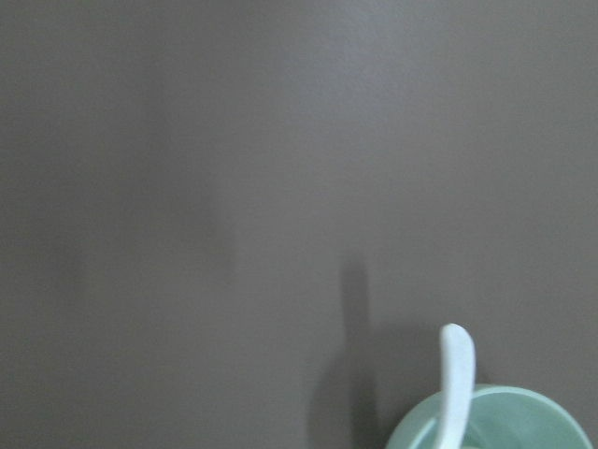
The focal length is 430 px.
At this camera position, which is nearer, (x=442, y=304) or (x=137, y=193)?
(x=137, y=193)

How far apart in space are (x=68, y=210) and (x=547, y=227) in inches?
12.66

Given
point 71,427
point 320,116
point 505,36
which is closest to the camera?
point 71,427

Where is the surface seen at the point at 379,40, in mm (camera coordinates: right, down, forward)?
(55, -128, 298)

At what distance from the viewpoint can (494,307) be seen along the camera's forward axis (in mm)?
305

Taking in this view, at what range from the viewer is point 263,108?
0.275m

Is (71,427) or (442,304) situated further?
(442,304)

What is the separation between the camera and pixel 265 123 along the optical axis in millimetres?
275

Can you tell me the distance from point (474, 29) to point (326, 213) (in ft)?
0.586

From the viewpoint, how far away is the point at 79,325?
0.794ft

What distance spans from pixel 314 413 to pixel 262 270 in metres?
0.095

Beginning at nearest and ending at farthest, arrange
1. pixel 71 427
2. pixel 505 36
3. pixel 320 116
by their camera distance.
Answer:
pixel 71 427 < pixel 320 116 < pixel 505 36

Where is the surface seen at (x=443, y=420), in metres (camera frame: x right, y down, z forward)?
(0.075, 0.101, 0.227)

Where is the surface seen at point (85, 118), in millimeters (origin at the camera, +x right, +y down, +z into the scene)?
(-123, -62, 249)

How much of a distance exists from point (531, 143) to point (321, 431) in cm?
25.2

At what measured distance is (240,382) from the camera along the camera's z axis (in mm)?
261

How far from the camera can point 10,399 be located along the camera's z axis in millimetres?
231

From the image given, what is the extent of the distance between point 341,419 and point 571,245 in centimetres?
21.3

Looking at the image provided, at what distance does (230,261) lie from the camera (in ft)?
0.866

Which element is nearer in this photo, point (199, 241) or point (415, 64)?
point (199, 241)

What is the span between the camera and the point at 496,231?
1.016 feet

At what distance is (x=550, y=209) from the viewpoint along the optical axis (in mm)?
322

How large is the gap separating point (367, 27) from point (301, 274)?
0.569 feet
